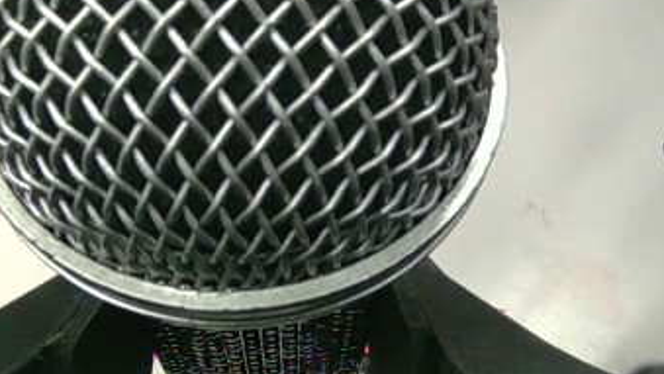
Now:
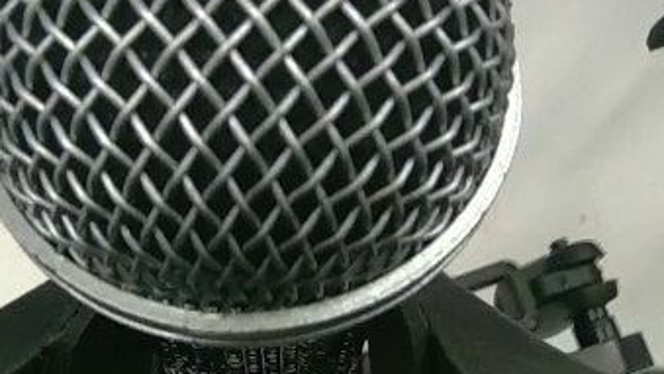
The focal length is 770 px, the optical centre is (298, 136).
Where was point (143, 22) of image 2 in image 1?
moved
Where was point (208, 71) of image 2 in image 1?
moved
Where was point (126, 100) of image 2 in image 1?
moved
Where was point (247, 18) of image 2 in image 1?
moved
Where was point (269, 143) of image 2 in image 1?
moved
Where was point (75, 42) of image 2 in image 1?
moved
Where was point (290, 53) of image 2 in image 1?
moved
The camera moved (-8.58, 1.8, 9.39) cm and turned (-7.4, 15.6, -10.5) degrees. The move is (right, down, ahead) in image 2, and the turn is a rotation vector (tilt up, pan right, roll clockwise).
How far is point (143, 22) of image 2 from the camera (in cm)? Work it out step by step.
In image 1: it moved, so can't triangulate
Depth: about 6.8 cm
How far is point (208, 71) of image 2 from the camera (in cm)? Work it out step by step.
In image 1: it moved, so can't triangulate
Depth: about 6.7 cm
